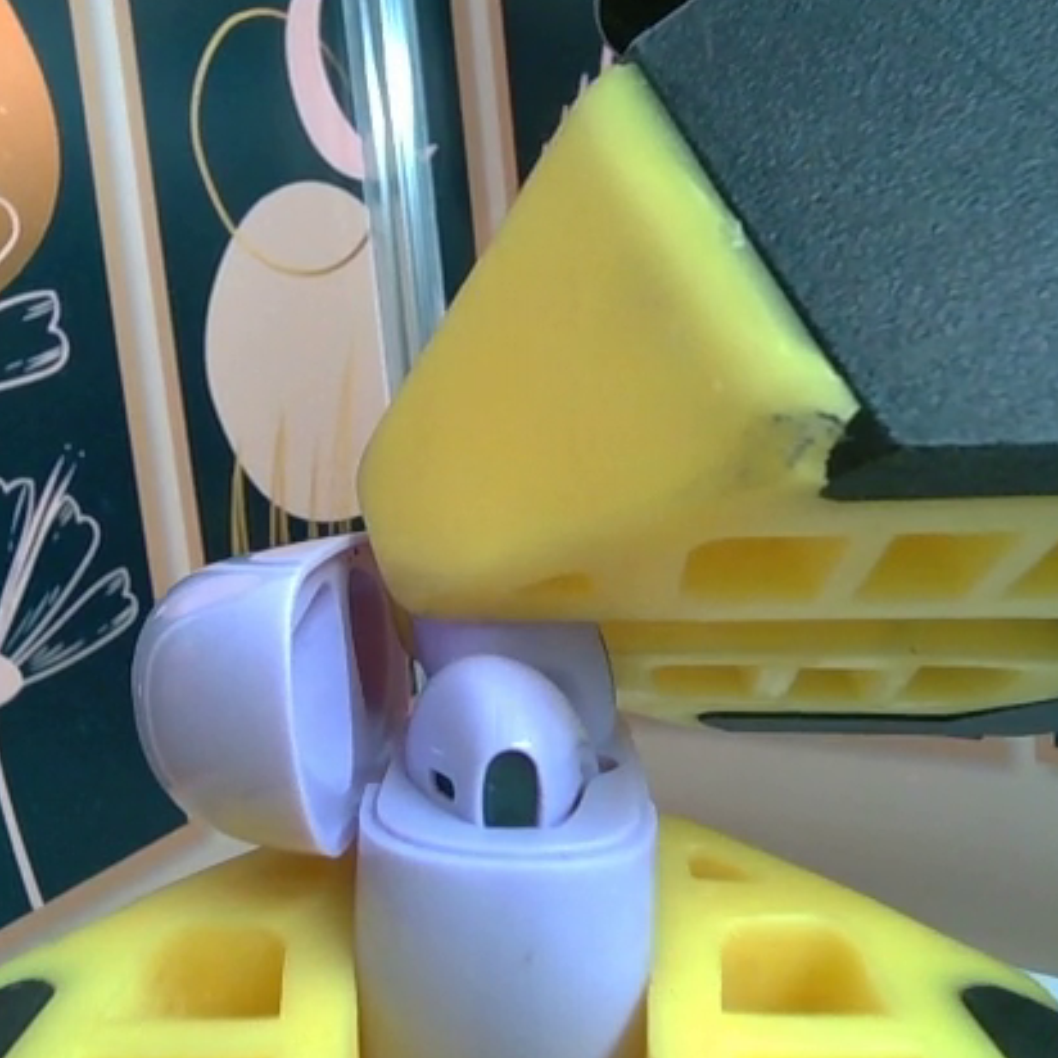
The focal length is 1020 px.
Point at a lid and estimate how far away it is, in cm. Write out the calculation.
Location: (270, 681)
Edge pixels: (240, 561), (312, 850)
Span in the image = √((312 − 240)² + (850 − 561)²) = 298 px
Actual span ≈ 2.1 cm
Depth = focal length × actual span / span in the image = 1020 × 2.1 / 298 = 7.2 cm
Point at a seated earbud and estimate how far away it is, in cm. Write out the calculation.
Location: (499, 751)
Edge pixels: (417, 702), (584, 786)
Span in the image = √((584 − 417)² + (786 − 702)²) = 187 px
Actual span ≈ 1.3 cm
Depth = focal length × actual span / span in the image = 1020 × 1.3 / 187 = 7.1 cm
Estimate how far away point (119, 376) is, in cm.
60.6
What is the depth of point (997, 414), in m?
0.056
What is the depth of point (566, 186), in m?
0.071
